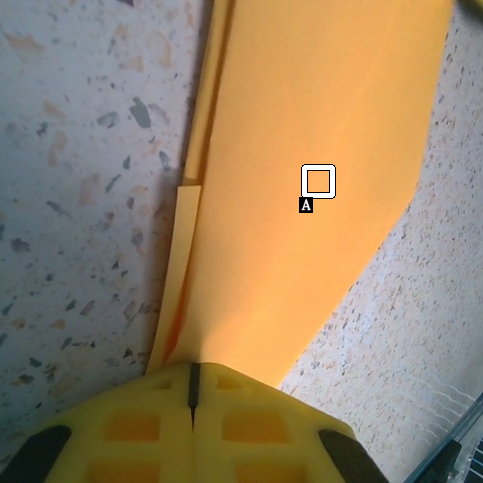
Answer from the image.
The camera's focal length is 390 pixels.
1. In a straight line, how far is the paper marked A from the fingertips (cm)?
around 5.8 centimetres
